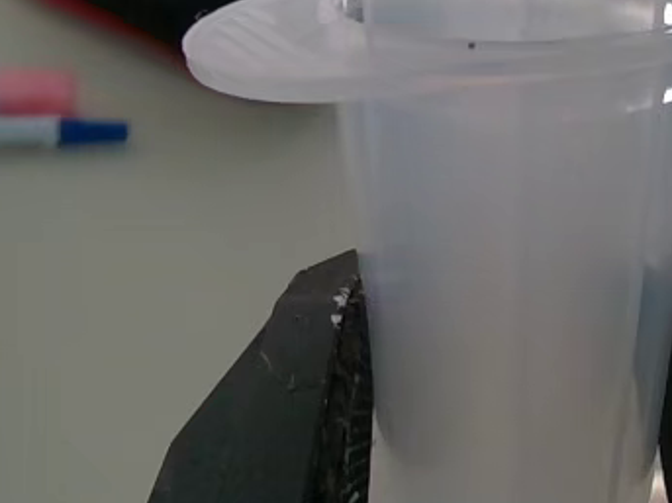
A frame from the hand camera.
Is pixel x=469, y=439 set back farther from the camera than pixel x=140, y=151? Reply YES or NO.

NO

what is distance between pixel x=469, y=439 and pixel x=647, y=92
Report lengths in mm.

They're about 42 millimetres apart.

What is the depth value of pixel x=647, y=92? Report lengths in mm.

Maybe 67 millimetres.

